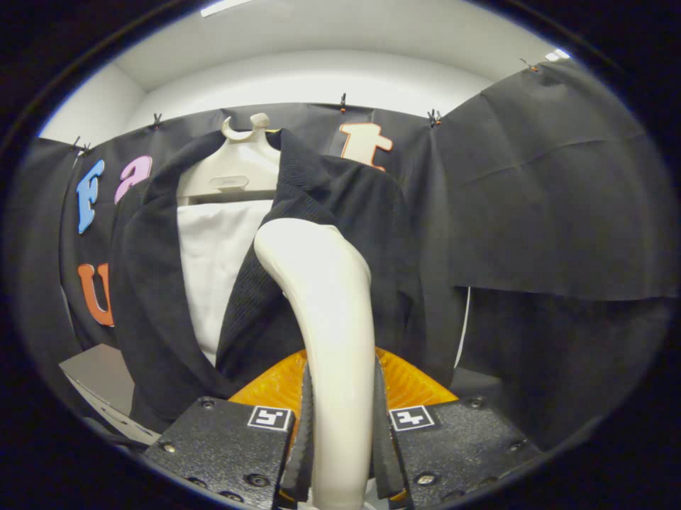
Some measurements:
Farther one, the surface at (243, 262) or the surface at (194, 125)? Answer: surface at (194, 125)
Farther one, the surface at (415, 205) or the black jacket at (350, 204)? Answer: surface at (415, 205)
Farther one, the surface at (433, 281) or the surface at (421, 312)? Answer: surface at (433, 281)
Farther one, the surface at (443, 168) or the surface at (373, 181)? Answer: surface at (443, 168)
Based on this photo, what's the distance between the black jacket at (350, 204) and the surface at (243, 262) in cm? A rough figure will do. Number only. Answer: 12
